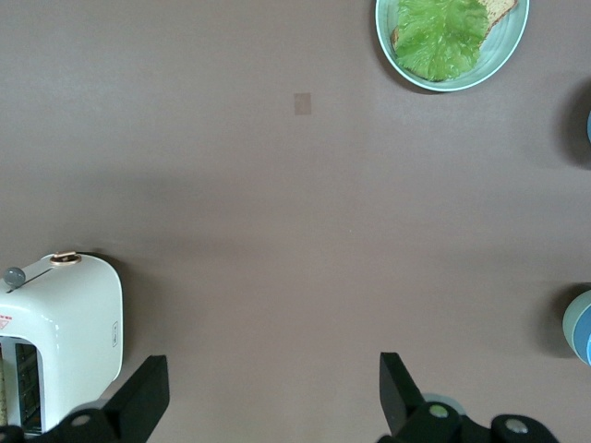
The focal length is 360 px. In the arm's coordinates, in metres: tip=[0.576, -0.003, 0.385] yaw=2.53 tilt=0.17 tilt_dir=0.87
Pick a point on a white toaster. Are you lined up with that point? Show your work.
White toaster: pixel (62, 314)
Spot straight below the gripper: (295, 200)
Error right in the picture ≈ -0.286 m
Error up in the picture ≈ -0.108 m
Picture right, in the arm's axes = (cos(yaw), sin(yaw)) = (cos(2.53), sin(2.53)) = (-0.819, 0.574)
Picture up, in the arm's axes = (-sin(yaw), cos(yaw)) = (-0.574, -0.819)
Move = error right × picture right + error up × picture up = -0.286 × (-0.819, 0.574) + (-0.108) × (-0.574, -0.819) = (0.296, -0.076) m
New position = tip + move = (0.576, -0.003) + (0.296, -0.076) = (0.872, -0.079) m
Length of the move = √(0.296² + (-0.076)²) = 0.306 m
Lined up (within 0.02 m)? 0.306 ≥ 0.02, so no
